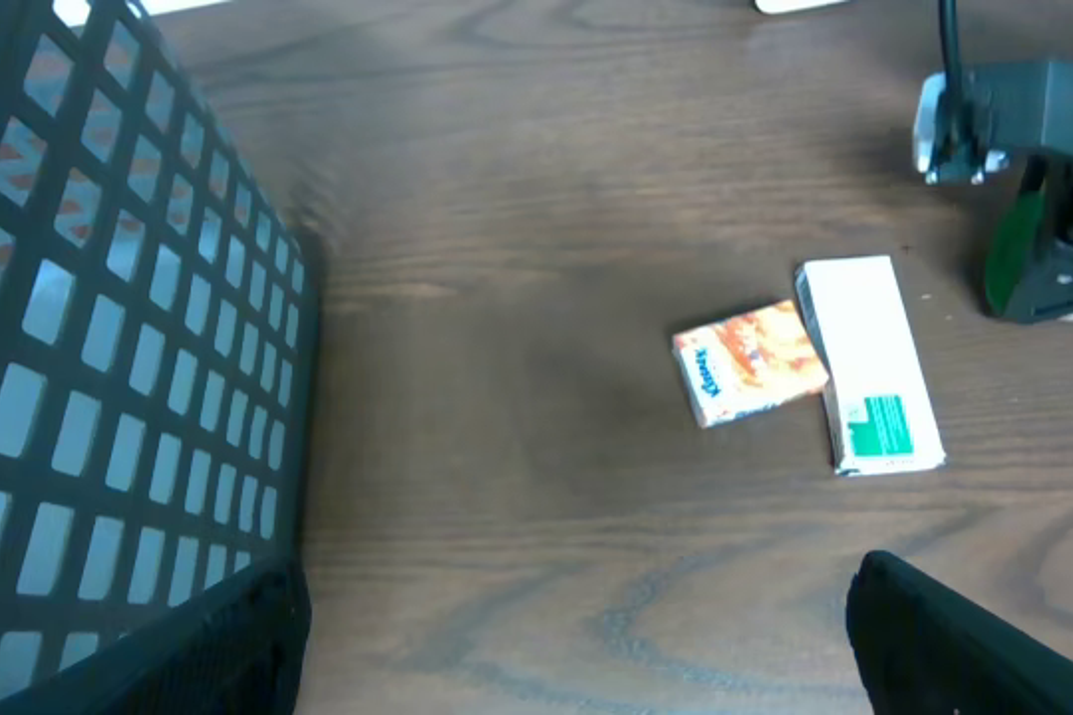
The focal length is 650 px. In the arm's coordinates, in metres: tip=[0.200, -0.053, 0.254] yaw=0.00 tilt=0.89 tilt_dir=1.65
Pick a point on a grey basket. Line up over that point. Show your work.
Grey basket: pixel (128, 314)
Going straight down, the gripper lands at: (625, 635)
Error right in the picture ≈ -0.176 m
Error up in the picture ≈ 0.103 m
Picture right, in the arm's axes = (cos(yaw), sin(yaw)) = (cos(0.00), sin(0.00)) = (1.000, 0.000)
Picture up, in the arm's axes = (-sin(yaw), cos(yaw)) = (0.000, 1.000)
Move = error right · picture right + error up · picture up = -0.176 · (1.000, 0.000) + 0.103 · (0.000, 1.000) = (-0.176, 0.103) m
New position = tip + move = (0.200, -0.053) + (-0.176, 0.103) = (0.024, 0.050) m
Length of the move = √((-0.176)² + 0.103²) = 0.204 m
Lined up before the move (within 0.02 m)? 0.204 ≥ 0.02, so no
